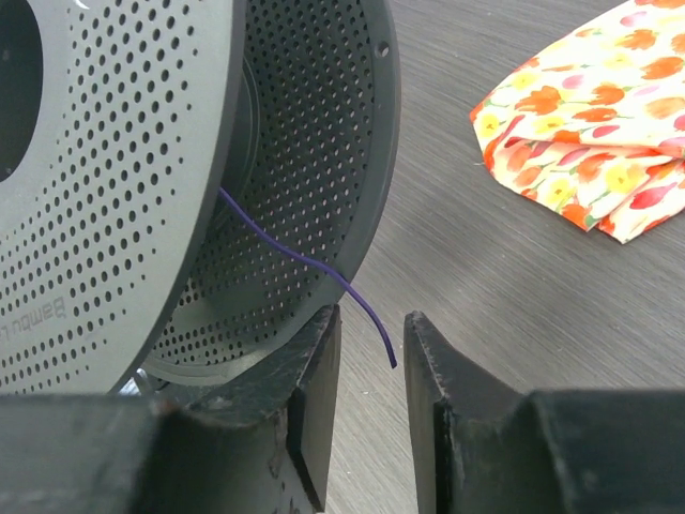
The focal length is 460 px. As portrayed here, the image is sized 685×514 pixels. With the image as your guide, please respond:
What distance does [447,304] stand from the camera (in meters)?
0.443

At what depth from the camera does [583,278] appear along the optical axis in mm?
390

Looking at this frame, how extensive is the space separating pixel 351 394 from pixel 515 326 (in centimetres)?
17.1

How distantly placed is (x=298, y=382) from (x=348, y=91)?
0.096m

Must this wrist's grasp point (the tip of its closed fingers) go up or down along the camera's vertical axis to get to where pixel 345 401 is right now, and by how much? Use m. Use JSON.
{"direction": "down", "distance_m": 0.121}

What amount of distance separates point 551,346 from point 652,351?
7.5 centimetres

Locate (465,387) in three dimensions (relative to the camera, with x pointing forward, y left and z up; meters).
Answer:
(0.081, -0.022, -0.023)

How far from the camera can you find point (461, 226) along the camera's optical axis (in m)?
0.471

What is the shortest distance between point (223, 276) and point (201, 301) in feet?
0.054

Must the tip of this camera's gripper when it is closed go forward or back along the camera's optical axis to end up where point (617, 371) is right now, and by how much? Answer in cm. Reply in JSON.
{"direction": "forward", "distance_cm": 20.0}

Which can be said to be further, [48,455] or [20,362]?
[20,362]

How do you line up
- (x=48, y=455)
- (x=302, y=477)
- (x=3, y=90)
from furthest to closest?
1. (x=3, y=90)
2. (x=302, y=477)
3. (x=48, y=455)

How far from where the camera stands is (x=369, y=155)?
142 millimetres

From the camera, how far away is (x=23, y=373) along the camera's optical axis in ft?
0.430

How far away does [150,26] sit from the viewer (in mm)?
101

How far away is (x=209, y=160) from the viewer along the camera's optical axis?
0.305ft

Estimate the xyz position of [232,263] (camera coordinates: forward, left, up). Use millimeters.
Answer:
(174, 40, -3)

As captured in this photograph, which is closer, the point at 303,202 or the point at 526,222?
the point at 303,202

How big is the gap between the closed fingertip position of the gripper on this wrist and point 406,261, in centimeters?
34.3

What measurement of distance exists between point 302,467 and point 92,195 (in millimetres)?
79

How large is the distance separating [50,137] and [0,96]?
54mm

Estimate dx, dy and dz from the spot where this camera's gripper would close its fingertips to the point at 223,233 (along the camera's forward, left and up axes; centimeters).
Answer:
(2.8, 5.3, 2.8)

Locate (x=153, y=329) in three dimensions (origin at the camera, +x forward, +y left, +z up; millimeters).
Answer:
(106, 42, -16)

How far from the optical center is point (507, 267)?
429mm

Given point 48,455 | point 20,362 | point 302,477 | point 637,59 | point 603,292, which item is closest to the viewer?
point 48,455

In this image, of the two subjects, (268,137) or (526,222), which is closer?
(268,137)

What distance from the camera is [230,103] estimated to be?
0.092m
